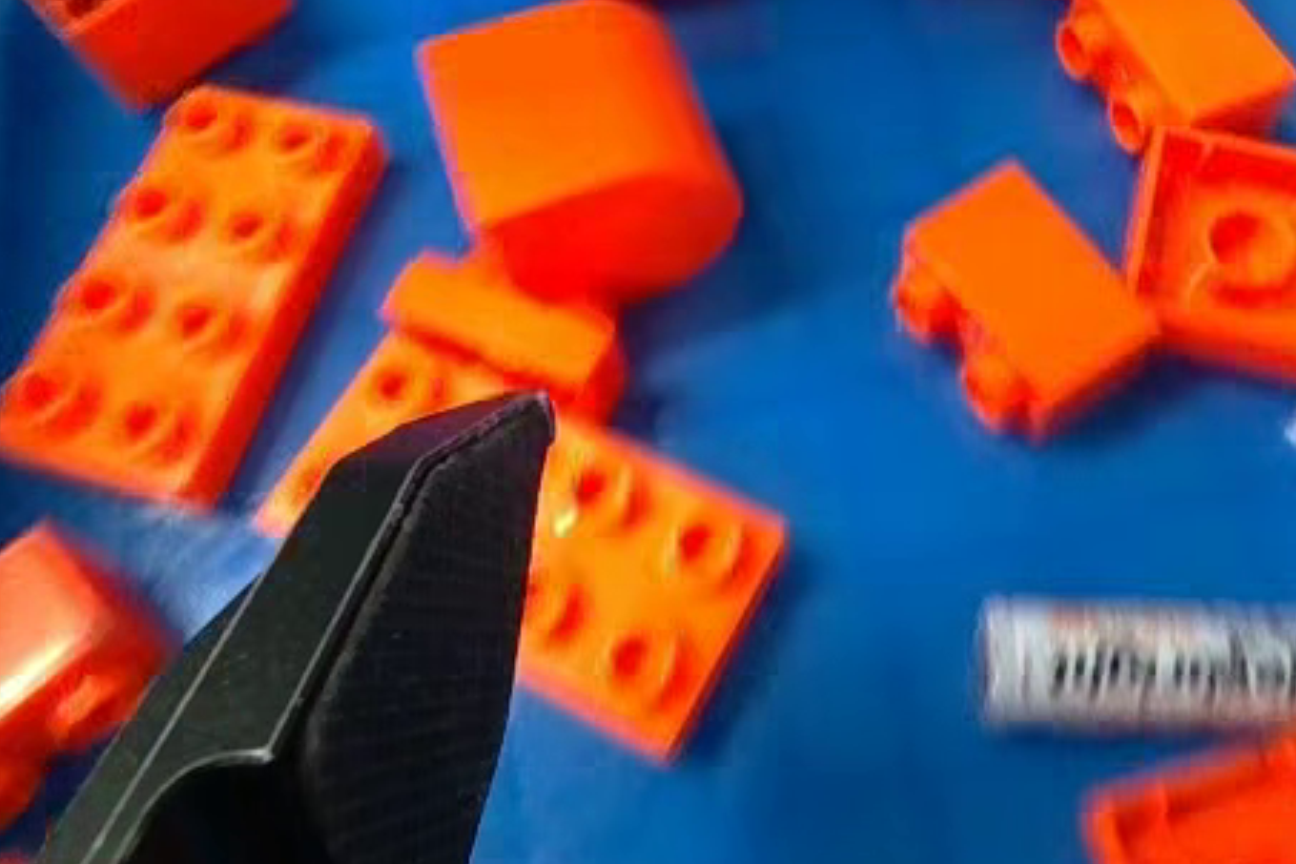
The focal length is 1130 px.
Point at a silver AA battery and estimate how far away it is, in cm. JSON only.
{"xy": [1157, 668], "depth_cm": 13.1}
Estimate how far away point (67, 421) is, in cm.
14.8
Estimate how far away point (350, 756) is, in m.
0.062
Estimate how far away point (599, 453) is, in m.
0.145
